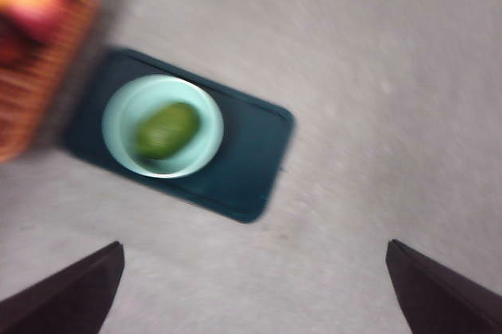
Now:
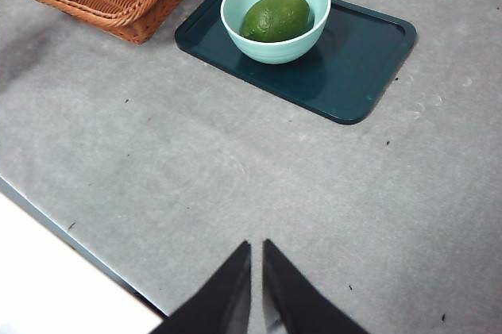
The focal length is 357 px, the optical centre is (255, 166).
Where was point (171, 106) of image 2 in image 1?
[75, 229]
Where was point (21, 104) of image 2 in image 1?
out of view
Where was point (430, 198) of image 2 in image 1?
[319, 284]
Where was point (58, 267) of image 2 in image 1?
out of view
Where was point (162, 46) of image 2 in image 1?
[48, 154]
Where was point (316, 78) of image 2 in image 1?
[215, 179]
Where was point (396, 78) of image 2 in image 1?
[284, 169]
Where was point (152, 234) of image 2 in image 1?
out of view
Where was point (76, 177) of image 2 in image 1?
out of view
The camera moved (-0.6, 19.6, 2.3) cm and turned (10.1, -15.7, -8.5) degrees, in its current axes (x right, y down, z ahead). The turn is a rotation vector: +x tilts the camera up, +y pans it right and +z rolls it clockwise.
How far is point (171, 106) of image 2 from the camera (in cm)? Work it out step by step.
Same point in image 1: (75, 229)
Lens distortion: small
With the camera's turn undone = (75, 229) rotated by (-10.1, 15.7, 8.5) degrees = (169, 268)
Shift in y = 268 - 106 = 162 px
Pixels from centre = 268 - 166 = 102 px
Depth = (focal length * move down - pixels from centre * move ahead) / shift = (357 * 19.6 - 102 * 2.3) / 162 = (6997.2 - 234.6) / 162 = 6762.6 / 162 = 41.7 cm
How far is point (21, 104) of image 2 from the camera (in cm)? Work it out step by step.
Same point in image 1: out of view, so can't triangulate
Depth by eye: about 44.6 cm
